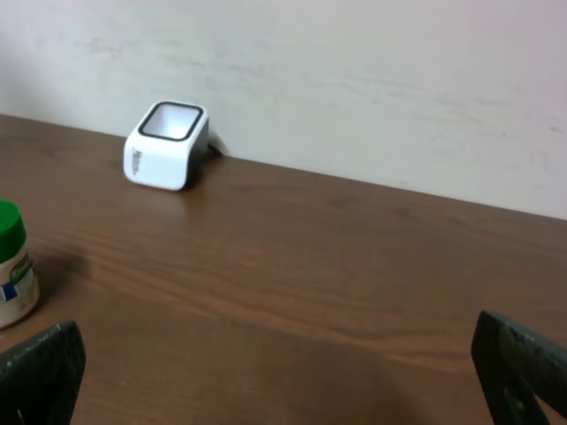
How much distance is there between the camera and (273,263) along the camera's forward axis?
1.304 ft

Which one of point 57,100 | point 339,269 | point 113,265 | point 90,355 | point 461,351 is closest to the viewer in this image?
point 90,355

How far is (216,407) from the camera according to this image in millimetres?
253

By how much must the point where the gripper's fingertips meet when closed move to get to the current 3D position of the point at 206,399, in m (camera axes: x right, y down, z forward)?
(-0.050, 0.092, 0.162)

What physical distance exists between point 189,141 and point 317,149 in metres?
0.208

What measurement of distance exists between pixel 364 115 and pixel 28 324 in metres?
0.479

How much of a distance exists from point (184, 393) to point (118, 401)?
4.2 centimetres

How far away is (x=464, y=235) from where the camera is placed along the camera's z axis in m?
0.504

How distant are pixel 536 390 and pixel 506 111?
1.807 ft

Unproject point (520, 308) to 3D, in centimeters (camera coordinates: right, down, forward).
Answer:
(23.6, 9.6, 38.7)

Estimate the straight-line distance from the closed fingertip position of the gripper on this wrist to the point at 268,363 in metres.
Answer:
0.210

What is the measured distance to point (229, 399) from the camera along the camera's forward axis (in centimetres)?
25.9

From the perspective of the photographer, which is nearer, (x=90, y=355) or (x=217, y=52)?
(x=90, y=355)

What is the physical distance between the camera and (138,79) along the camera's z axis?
1.967 ft

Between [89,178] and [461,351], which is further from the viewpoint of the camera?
[89,178]

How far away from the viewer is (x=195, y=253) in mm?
396

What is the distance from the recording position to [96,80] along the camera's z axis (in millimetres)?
612

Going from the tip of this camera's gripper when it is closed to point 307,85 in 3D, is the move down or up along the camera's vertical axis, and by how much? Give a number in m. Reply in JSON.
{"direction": "up", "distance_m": 0.220}

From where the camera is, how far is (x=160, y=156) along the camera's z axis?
0.483m

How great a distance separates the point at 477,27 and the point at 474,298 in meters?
0.343

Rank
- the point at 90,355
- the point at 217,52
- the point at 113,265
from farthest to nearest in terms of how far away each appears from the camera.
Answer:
the point at 217,52, the point at 113,265, the point at 90,355

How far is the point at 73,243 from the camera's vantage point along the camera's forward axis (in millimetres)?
381

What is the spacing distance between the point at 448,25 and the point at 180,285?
0.460 m

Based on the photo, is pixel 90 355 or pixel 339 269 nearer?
pixel 90 355

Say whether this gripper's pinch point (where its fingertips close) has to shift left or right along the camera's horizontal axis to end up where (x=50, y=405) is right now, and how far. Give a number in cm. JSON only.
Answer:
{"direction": "left", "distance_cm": 4.8}

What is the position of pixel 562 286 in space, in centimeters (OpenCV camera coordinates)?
(31.0, 8.2, 43.1)

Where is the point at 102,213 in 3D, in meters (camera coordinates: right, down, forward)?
(-0.211, 0.001, 0.438)
